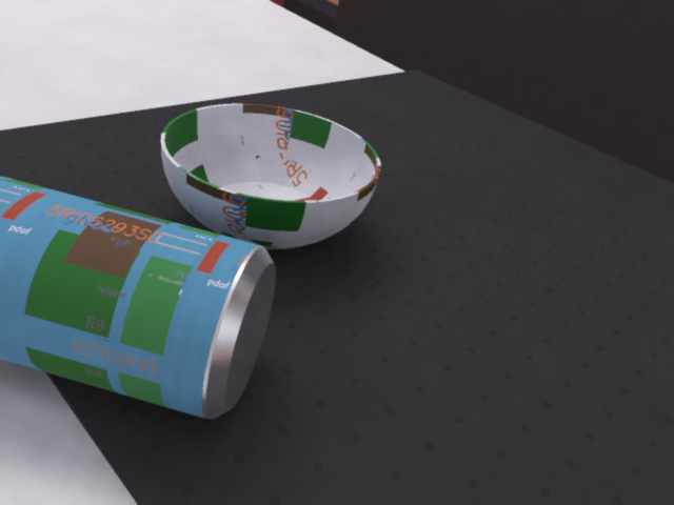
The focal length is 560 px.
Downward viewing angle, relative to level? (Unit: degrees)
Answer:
about 34°
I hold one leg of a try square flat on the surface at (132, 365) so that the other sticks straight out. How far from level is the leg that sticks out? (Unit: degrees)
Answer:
about 8°
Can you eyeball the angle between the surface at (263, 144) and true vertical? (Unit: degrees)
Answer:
about 28°
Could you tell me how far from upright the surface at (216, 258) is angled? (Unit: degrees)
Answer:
about 85°
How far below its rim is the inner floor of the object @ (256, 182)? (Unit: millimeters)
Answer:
about 34 mm
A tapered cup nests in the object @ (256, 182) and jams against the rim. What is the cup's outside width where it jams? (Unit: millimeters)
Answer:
about 93 mm
